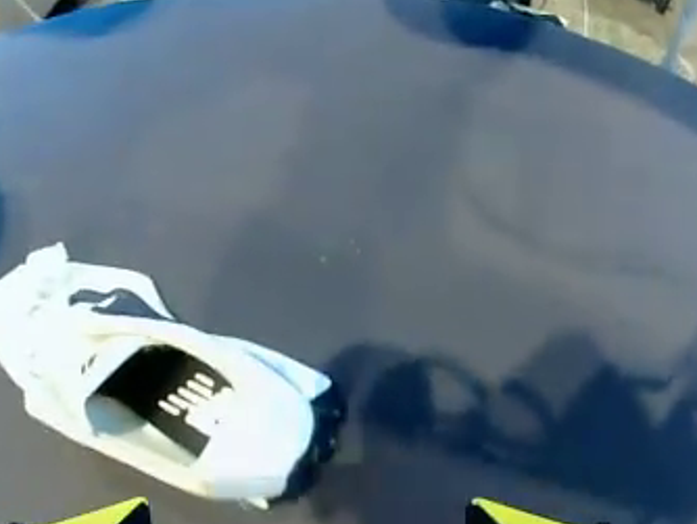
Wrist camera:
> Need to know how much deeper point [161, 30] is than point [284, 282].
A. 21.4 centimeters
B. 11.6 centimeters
B
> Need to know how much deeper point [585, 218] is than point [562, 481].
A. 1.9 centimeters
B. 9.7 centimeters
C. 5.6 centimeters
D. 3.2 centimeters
C
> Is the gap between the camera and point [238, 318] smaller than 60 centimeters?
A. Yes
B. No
A
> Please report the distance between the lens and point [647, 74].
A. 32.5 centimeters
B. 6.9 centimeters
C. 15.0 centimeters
A
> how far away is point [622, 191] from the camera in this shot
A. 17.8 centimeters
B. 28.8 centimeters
B
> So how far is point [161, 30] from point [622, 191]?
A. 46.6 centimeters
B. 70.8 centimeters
A
